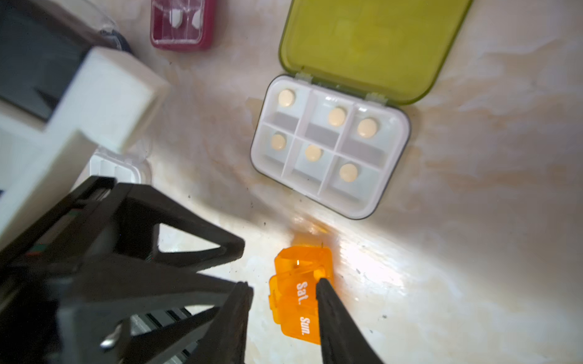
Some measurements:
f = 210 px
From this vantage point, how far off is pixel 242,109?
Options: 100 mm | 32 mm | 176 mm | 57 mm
176 mm
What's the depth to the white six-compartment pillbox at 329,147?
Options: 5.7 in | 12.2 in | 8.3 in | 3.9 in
5.7 in
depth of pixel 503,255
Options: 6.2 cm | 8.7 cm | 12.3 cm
12.3 cm
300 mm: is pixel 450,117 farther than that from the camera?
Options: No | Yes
No
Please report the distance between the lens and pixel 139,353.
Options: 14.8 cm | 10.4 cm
10.4 cm
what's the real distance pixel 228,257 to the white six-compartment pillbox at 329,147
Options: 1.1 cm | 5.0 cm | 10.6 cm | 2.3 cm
10.6 cm
